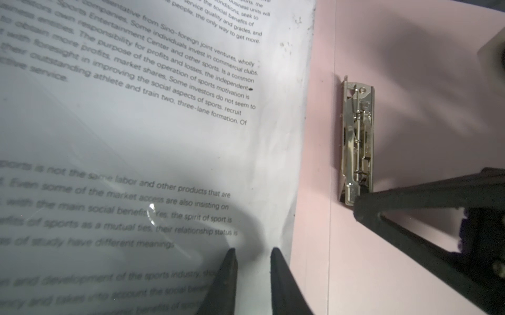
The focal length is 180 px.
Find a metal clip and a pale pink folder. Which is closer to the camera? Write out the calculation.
Metal clip: pixel (356, 167), depth: about 13.7 cm
Pale pink folder: pixel (404, 46), depth: about 18.8 cm
Compare the depths: 13.7 < 18.8
Answer: metal clip
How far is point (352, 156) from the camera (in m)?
0.138
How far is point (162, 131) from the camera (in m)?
0.093
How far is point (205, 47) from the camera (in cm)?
11.1
